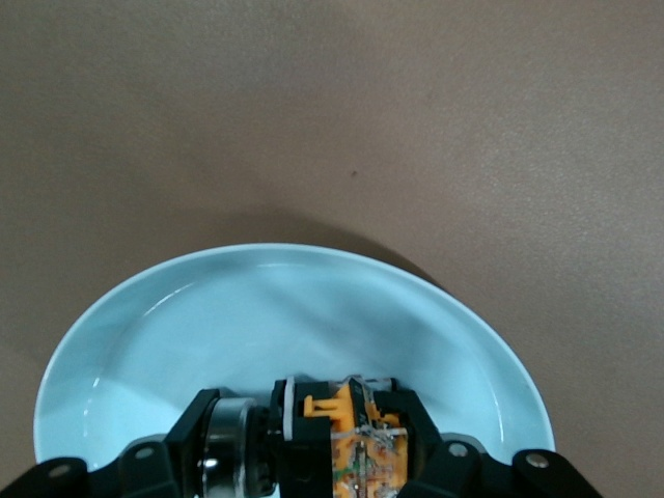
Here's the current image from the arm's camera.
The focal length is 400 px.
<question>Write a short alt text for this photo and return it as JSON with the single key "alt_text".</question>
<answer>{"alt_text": "A light blue plate on a brown surface, partly hidden by a black gripper with orange parts"}</answer>
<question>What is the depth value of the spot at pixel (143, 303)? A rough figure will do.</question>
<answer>14 centimetres</answer>
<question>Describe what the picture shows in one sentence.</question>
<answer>A black gripper with orange and metallic parts is in front of a pale blue plate resting on a plain brownish surface.</answer>
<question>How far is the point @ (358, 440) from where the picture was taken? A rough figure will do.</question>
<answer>12 centimetres</answer>
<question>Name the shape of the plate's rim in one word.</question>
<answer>Round</answer>
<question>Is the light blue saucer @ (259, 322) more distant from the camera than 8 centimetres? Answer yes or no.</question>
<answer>yes</answer>
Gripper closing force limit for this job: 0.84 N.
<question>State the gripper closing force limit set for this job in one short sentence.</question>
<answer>The gripper closing force limit is 0.84 N.</answer>
